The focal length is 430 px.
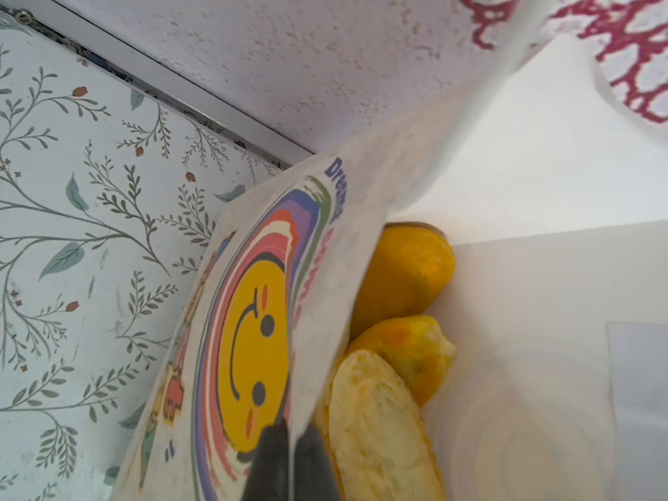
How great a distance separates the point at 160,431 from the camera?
0.175 meters

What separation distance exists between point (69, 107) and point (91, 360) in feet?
0.576

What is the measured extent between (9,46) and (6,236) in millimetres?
134

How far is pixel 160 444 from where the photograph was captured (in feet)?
0.554

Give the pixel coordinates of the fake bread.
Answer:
(381, 480)

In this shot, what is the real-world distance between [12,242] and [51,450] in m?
0.132

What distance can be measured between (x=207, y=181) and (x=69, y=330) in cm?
14.3

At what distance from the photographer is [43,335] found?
279 millimetres

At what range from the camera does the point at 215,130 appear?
0.356 meters

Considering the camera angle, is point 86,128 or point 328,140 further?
point 328,140

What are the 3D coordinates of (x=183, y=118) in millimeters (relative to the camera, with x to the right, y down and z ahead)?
(-128, -104, 340)

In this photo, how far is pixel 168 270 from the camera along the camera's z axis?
12.67 inches

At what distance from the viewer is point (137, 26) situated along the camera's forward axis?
1.061ft

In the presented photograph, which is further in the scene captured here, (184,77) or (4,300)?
(184,77)

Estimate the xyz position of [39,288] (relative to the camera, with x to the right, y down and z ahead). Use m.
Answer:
(-0.203, 0.024, 0.280)

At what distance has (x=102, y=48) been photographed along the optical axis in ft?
1.058

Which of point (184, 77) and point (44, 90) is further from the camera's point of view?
point (184, 77)

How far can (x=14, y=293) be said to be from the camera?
27.3 cm
